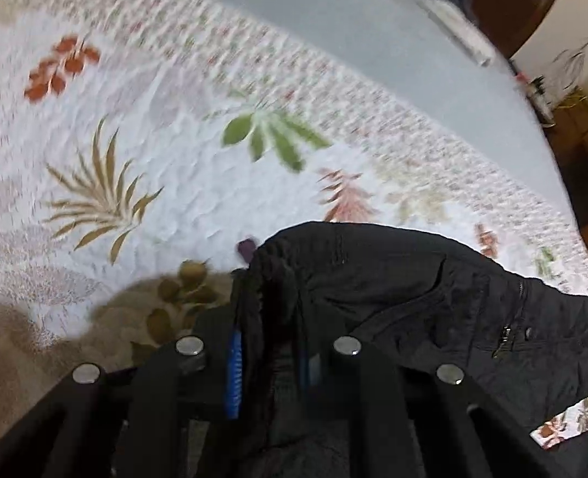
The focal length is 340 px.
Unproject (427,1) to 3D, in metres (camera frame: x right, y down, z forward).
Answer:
(0.474, -0.776, 0.876)

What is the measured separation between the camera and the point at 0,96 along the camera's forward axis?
186mm

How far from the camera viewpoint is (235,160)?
0.295 meters

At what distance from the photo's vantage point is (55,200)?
0.195 meters

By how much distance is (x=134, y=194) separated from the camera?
232mm

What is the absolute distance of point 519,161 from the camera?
2.349ft

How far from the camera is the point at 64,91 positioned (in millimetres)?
224

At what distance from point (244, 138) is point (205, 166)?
0.185ft

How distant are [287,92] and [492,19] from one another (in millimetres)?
1652

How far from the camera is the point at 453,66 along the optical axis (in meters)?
0.748

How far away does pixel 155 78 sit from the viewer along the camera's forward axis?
0.922ft

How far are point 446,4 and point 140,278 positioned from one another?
4.080ft

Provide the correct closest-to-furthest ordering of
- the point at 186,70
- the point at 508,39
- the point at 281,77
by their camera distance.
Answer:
1. the point at 186,70
2. the point at 281,77
3. the point at 508,39

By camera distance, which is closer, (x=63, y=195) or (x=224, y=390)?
(x=224, y=390)

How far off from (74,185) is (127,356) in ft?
0.416

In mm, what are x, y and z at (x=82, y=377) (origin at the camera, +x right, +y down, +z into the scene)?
(-47, 34, 62)

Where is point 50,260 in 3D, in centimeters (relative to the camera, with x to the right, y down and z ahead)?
(-15.8, 1.8, 18.1)

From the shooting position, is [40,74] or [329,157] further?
[329,157]

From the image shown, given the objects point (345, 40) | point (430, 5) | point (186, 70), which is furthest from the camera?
point (430, 5)

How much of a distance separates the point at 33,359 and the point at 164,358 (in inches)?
6.10

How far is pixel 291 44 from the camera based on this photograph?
1.386ft

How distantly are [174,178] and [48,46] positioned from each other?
0.198 metres

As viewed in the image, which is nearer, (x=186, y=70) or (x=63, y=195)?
(x=63, y=195)
